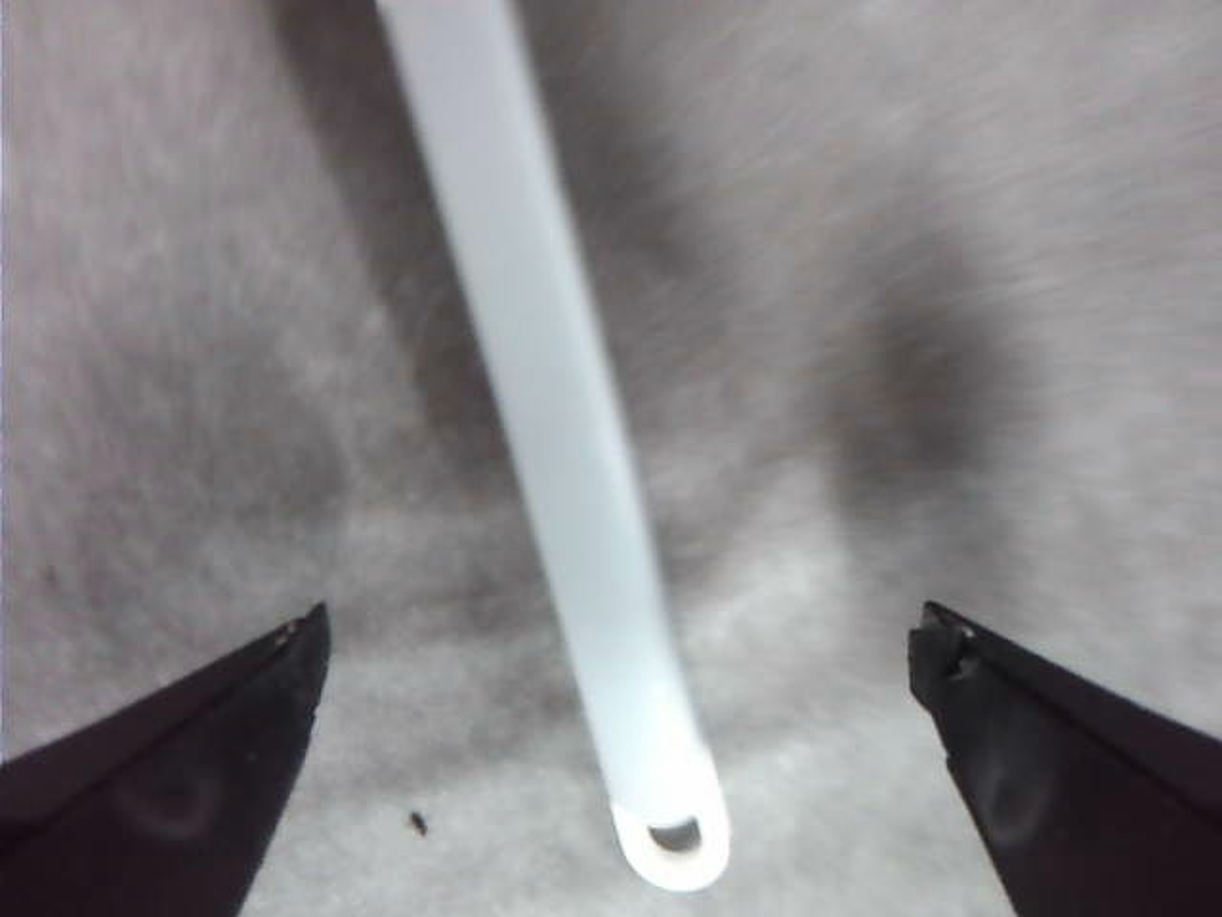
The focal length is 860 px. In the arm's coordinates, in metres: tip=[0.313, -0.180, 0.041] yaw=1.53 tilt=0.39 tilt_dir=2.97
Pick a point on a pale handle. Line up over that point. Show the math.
Pale handle: pixel (552, 459)
Going straight down, the gripper lands at: (620, 618)
Offset right in the image ≈ -0.011 m
Offset up in the image ≈ 0.027 m
Image right, in the arm's axes = (cos(yaw), sin(yaw)) = (cos(1.53), sin(1.53)) = (0.041, 0.999)
Image up, in the arm's axes = (-sin(yaw), cos(yaw)) = (-0.999, 0.041)
Move = offset right × image right + offset up × image up = -0.011 × (0.041, 0.999) + 0.027 × (-0.999, 0.041) = (-0.027, -0.010) m
New position = tip + move = (0.313, -0.180) + (-0.027, -0.010) = (0.286, -0.190) m
Distance to move = √((-0.027)² + (-0.010)²) = 0.029 m
Lined up already (within 0.02 m)? 0.029 ≥ 0.02, so no
